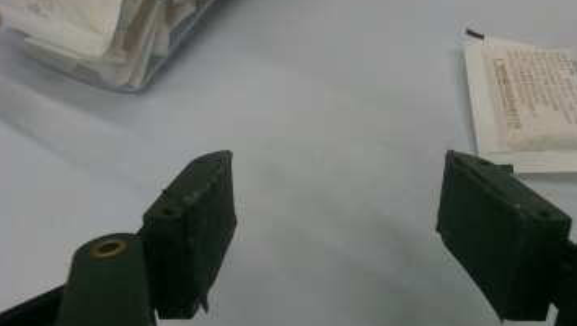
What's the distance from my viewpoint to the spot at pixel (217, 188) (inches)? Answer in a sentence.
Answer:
Its depth is about 3.3 inches.
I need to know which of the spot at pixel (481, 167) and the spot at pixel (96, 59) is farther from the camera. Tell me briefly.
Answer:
The spot at pixel (96, 59), I'd say.
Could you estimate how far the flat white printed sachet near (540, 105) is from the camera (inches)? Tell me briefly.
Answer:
5.3 inches, roughly.
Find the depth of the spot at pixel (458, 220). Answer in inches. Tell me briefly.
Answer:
About 3.3 inches from the camera.
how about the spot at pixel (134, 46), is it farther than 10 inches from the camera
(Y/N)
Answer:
N
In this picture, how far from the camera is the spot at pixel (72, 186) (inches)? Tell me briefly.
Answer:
Roughly 5.4 inches from the viewpoint.
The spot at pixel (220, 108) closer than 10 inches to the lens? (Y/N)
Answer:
Y
